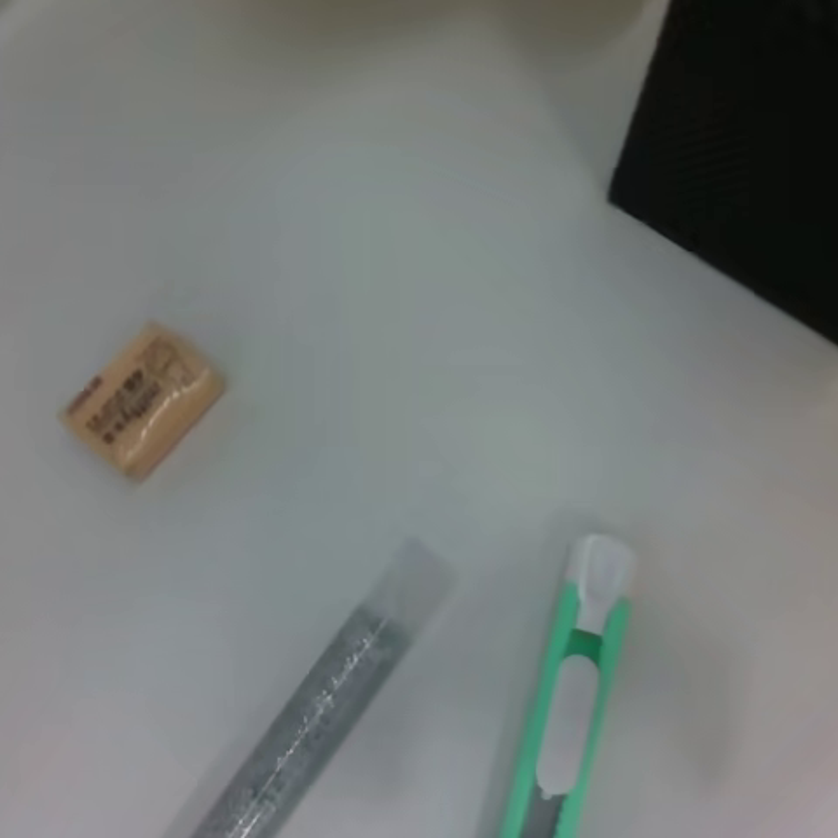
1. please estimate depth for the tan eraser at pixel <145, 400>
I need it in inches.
The camera is separated from the tan eraser at pixel <145, 400> by 9.5 inches.
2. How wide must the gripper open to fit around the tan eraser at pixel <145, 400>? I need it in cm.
The tan eraser at pixel <145, 400> measures 3.2 centimeters across.
